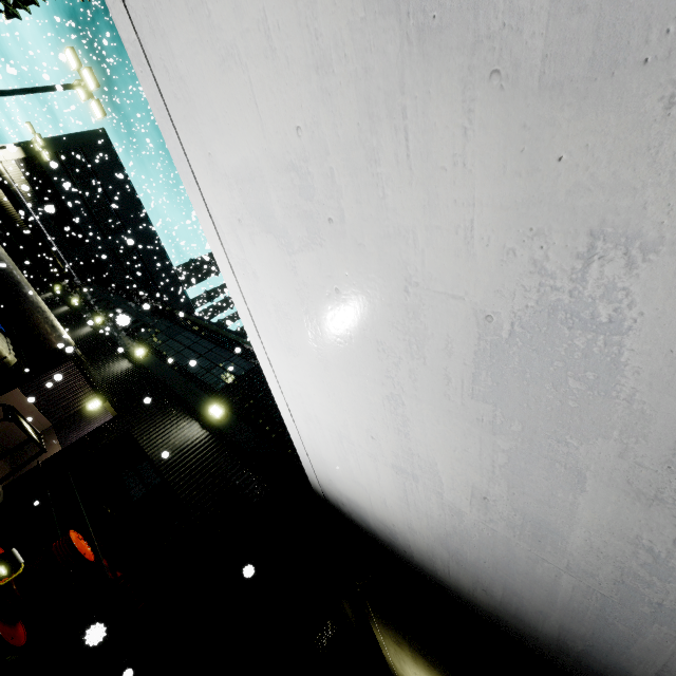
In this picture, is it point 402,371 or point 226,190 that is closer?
point 402,371

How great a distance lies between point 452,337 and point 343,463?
2613mm

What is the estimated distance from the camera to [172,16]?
204 cm

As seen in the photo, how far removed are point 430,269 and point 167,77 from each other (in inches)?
92.0

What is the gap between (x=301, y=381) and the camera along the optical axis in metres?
3.56

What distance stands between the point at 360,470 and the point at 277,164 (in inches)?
121

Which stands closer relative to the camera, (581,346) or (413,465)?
(581,346)

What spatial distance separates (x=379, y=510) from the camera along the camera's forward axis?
3.97 m

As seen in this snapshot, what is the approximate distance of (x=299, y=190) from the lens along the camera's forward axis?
2.08 m

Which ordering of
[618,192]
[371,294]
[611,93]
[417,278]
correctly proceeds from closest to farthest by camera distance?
[611,93] < [618,192] < [417,278] < [371,294]

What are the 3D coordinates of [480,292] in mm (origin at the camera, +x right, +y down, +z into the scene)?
(678, -219, 1613)

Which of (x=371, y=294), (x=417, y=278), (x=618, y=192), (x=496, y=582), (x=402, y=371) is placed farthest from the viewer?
(x=496, y=582)

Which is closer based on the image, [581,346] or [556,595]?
[581,346]

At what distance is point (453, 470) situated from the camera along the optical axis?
2.53 meters

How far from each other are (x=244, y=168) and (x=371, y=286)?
1.23 m

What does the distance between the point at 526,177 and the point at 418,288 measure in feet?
2.40

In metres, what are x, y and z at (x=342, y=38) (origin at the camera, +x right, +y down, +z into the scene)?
(0.02, -1.27, 1.43)

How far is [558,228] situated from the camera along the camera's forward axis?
126 cm

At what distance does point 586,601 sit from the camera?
2.28 meters

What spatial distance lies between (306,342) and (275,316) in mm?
426

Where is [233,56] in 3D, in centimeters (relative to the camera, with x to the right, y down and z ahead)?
(-58, -156, 188)

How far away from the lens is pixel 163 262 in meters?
34.5

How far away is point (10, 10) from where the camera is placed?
215 cm
